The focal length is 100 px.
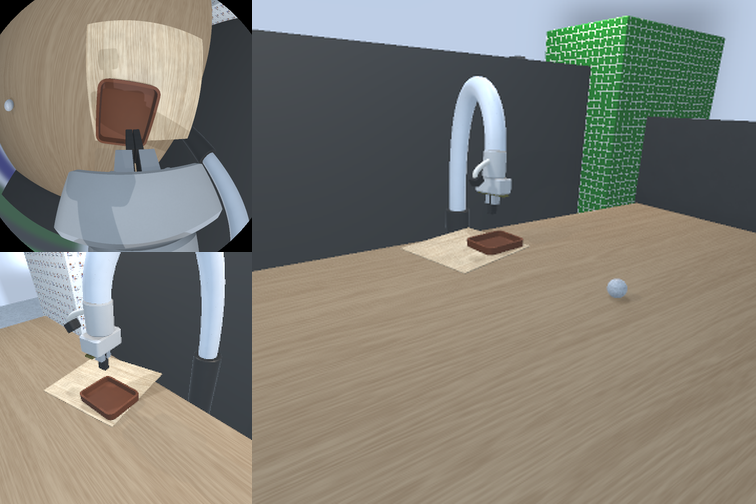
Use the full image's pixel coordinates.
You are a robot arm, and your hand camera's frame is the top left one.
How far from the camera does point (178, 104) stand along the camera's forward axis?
194 mm

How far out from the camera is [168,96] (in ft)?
0.61

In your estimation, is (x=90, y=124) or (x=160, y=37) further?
(x=90, y=124)

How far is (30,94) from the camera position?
6.59 inches

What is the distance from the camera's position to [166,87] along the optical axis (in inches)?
6.93

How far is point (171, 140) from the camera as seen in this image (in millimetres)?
245

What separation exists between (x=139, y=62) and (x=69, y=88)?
0.15 m

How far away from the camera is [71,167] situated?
0.30 meters

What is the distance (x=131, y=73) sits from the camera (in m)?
0.16

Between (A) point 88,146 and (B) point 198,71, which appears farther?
(A) point 88,146

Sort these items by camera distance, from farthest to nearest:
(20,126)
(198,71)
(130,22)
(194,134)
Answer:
(194,134) > (20,126) > (198,71) > (130,22)

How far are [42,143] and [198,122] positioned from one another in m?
0.83

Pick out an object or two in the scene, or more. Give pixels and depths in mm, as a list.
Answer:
- tray (124, 110): 197 mm

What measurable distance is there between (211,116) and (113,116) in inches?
22.49

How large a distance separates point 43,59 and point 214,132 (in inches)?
29.65

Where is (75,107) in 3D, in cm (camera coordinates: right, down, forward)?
(-11.6, -4.2, 19.6)

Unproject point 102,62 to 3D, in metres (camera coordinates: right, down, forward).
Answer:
(-0.045, -0.120, 0.152)

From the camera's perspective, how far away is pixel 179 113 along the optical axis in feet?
0.67
